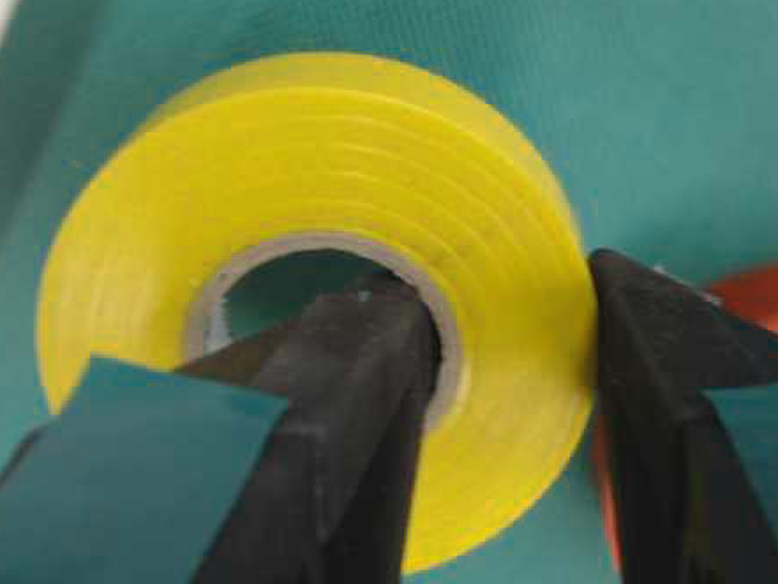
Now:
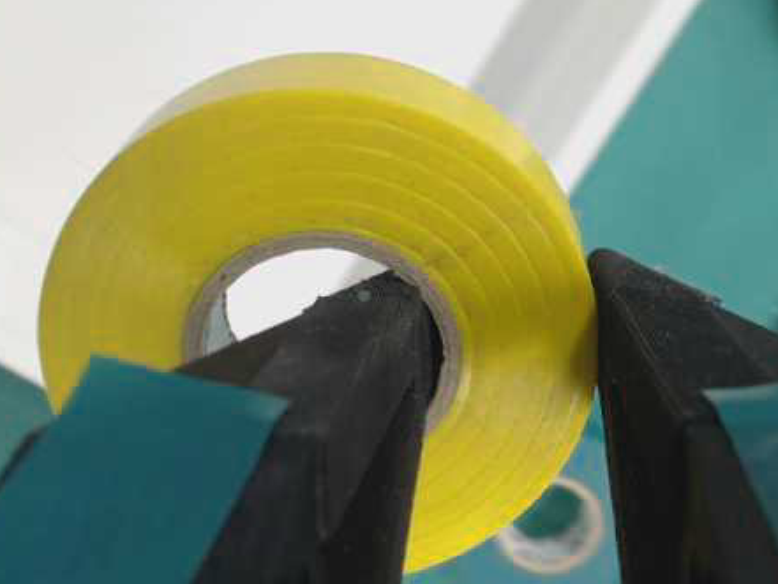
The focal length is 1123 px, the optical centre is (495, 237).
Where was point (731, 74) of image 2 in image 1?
out of view
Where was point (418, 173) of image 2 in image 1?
moved
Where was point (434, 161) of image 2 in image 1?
moved
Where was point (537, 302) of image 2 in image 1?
moved
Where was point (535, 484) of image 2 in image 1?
moved
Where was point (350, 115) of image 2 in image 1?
moved
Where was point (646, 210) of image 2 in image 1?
hidden
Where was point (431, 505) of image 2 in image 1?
moved
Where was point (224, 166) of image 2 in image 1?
moved
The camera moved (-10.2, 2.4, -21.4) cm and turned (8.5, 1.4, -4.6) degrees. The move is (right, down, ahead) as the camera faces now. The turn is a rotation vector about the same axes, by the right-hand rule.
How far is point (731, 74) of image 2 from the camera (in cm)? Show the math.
Same point in image 1: out of view, so can't triangulate
Estimated depth ≈ 38.6 cm
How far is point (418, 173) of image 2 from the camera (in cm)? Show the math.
Same point in image 1: it moved, so can't triangulate
Estimated depth ≈ 13.7 cm
